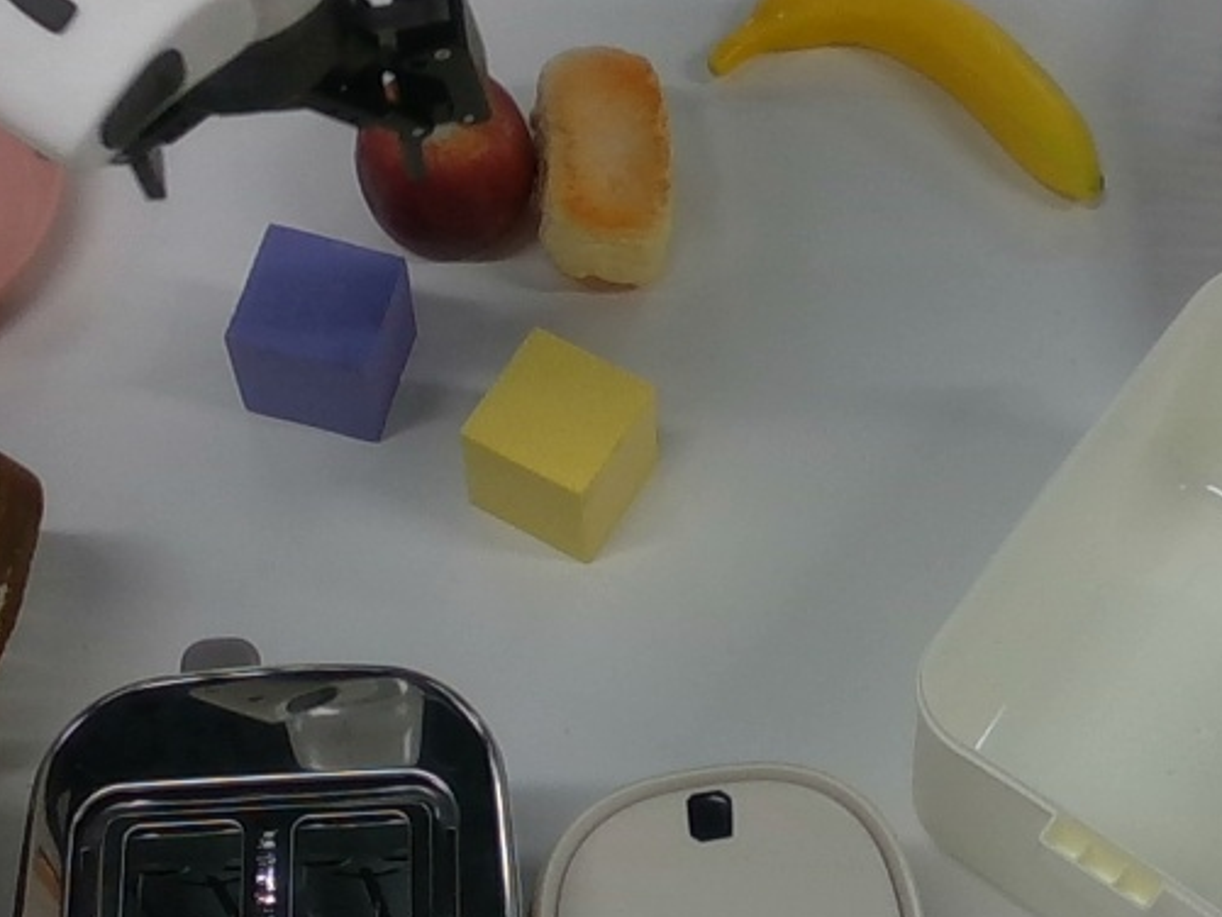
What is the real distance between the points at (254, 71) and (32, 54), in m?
0.08
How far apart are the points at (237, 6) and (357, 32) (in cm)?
10.3
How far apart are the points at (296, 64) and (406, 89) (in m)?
0.10
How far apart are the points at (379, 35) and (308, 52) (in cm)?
5.0
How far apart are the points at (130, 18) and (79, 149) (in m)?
0.04
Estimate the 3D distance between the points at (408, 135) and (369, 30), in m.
0.07
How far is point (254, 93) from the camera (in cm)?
65.9
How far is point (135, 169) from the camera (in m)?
0.77
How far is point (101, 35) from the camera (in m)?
0.58
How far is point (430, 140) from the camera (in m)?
0.77
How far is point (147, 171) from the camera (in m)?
0.76
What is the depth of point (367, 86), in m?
0.73
